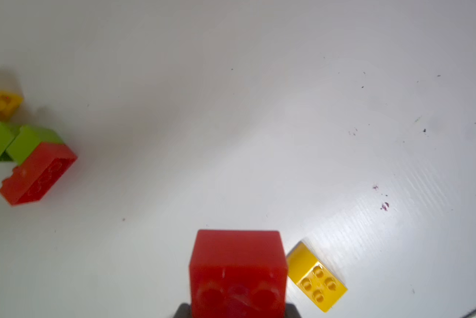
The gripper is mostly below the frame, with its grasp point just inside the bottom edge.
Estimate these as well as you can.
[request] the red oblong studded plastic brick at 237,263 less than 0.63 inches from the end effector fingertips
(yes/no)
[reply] No
